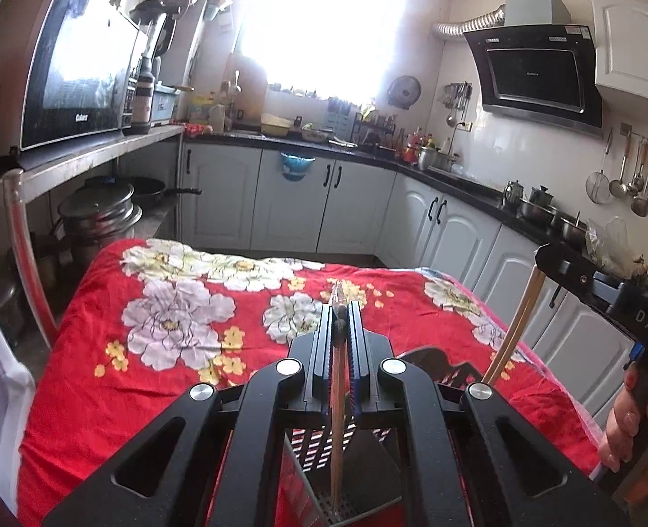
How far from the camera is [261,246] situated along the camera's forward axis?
62.53 inches

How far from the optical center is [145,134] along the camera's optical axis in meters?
0.634

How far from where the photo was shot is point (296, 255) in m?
1.691

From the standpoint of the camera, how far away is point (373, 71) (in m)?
1.744

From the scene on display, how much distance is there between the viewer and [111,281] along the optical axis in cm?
33.4

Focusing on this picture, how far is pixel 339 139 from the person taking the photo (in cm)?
186.5

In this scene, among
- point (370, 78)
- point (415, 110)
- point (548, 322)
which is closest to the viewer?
point (548, 322)

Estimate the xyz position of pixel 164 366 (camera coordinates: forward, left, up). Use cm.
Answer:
(27.2, 18.8, -12.3)

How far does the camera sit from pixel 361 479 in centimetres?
15.5

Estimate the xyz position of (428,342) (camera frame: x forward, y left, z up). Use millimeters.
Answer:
(409, -166, -128)

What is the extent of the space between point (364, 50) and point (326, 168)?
118.0cm

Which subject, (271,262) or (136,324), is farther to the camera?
(271,262)

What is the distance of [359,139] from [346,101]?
1.027 feet

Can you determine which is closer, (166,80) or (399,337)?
(399,337)

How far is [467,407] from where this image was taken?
0.058m

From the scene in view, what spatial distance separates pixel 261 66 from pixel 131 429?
202.3 cm

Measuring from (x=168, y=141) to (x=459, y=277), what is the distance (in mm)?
1528
